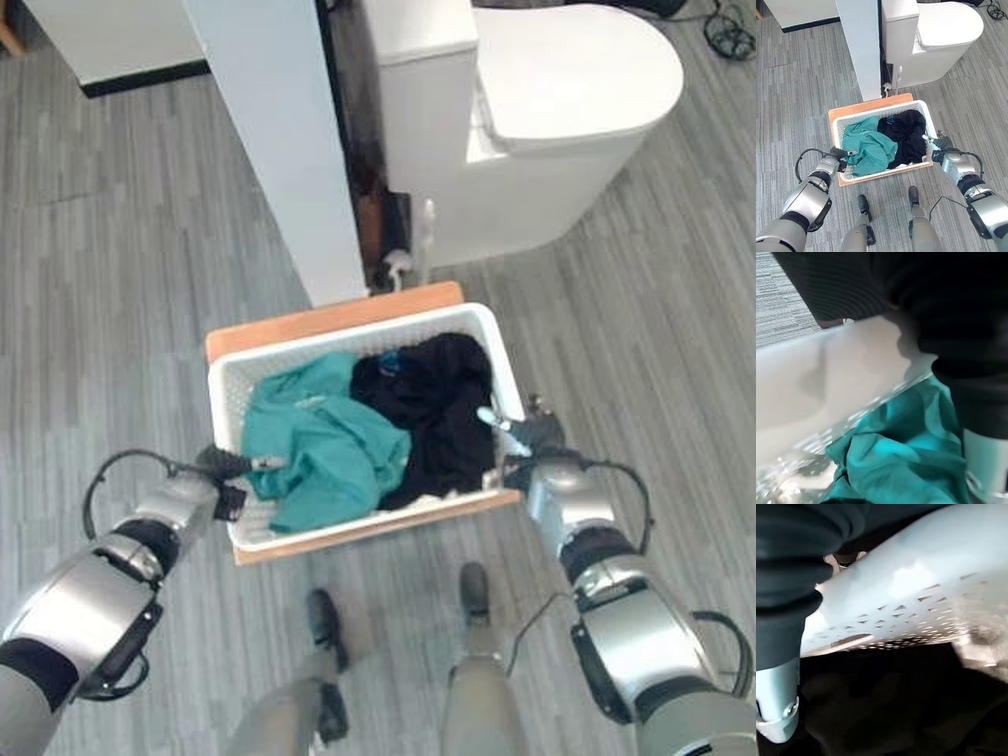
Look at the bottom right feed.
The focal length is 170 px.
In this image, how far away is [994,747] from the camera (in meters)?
0.14

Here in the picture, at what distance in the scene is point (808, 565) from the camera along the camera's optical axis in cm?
4.8

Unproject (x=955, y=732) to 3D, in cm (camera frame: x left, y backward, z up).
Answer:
(-6.1, -14.2, -8.6)

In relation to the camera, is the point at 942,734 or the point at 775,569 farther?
the point at 942,734

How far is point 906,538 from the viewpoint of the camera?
63 mm

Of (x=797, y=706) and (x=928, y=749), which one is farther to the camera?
(x=928, y=749)

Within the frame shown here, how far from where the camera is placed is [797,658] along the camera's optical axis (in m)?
0.07

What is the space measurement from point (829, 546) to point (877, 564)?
0.02 meters

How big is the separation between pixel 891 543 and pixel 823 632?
0.06 metres

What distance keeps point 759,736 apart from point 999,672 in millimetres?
252

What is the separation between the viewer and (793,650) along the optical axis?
59 mm

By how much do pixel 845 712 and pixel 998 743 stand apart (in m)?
0.13

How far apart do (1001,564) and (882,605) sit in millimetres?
44

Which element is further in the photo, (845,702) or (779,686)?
(845,702)

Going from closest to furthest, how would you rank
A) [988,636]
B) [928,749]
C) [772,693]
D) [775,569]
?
[775,569] → [772,693] → [928,749] → [988,636]

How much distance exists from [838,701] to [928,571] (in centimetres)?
13.4

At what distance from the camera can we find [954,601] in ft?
0.28

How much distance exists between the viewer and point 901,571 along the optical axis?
66 mm

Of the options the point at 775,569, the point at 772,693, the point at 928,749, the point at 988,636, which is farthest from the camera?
the point at 988,636

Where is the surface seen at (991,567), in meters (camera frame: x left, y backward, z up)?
(-0.037, -0.062, 0.021)

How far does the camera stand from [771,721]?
7.0 cm

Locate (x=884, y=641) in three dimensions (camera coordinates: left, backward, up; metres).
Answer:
(-0.002, -0.145, -0.010)

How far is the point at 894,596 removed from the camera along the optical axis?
73mm
